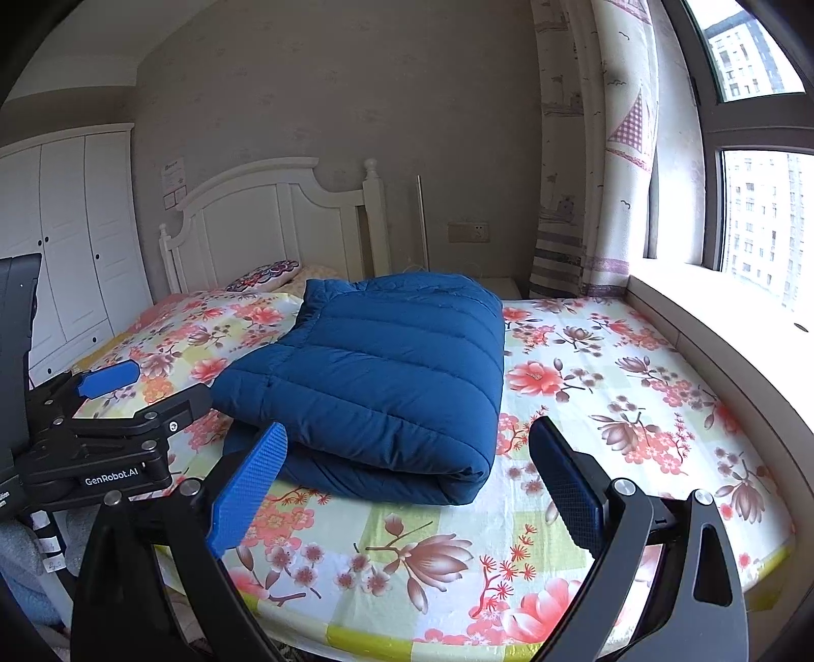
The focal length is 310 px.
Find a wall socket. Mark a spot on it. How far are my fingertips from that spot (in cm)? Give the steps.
Where the fingertips would meet: at (411, 422), depth ≈ 12.9 cm
Wall socket: at (462, 230), depth ≈ 125.8 cm
Ahead = object depth - fingertip depth = 125.8 - 12.9 = 112.9 cm
Right of the fingertips ≈ 22.1 cm
Down from the fingertips ≈ -48.0 cm
Total distance = √(ahead² + right² + down²) = √(112.9² + 22.1² + (-48.0)²) = 124.7 cm
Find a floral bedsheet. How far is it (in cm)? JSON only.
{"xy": [340, 578], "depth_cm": 17.4}
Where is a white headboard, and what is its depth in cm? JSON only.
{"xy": [261, 212], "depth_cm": 133.4}
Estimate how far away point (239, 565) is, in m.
0.174
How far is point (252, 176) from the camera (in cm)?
125.3
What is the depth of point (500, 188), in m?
1.149
